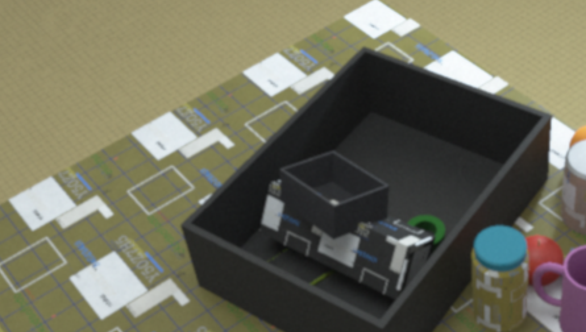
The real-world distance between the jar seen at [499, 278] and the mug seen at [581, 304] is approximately 0.10 m.
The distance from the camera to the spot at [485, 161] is 1.47 m.
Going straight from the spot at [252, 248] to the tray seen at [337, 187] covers 0.14 m.
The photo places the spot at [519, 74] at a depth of 2.90 m.
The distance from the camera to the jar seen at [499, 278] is 1.19 m.
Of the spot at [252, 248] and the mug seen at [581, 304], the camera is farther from the spot at [252, 248].
